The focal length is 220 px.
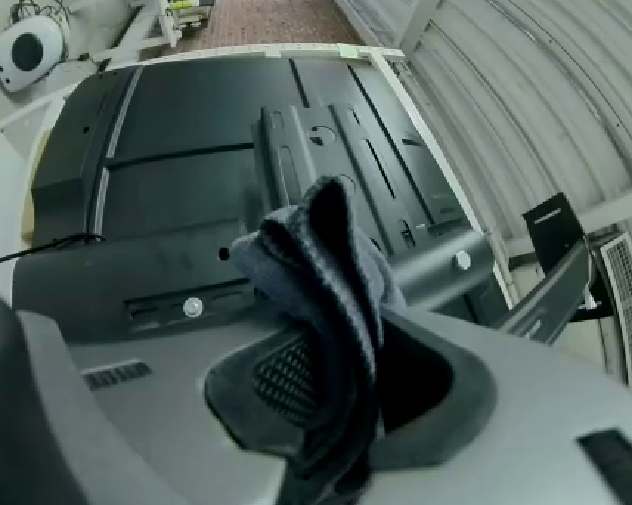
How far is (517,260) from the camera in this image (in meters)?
1.08

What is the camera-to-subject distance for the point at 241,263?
0.10 meters

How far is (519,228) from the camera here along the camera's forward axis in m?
1.14

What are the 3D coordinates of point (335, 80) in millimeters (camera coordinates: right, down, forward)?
(29, -339, 358)

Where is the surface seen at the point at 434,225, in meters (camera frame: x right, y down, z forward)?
(0.179, -0.036, 0.307)

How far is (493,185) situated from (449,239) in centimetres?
163.7

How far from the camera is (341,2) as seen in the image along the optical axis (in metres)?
1.63

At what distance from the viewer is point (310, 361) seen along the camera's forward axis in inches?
3.69

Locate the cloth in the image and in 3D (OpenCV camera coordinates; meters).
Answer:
(321, 269), at (0.002, 0.006, 0.078)

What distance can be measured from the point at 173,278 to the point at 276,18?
2717mm

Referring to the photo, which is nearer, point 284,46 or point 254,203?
point 254,203

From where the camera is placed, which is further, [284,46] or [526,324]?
[284,46]

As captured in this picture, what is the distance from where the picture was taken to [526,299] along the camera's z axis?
0.18 m

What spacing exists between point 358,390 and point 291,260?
0.06 m

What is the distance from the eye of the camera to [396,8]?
130.1 cm

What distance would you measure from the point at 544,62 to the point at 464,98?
2.196ft

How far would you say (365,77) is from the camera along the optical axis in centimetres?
38.6

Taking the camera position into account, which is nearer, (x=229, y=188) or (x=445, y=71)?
(x=229, y=188)
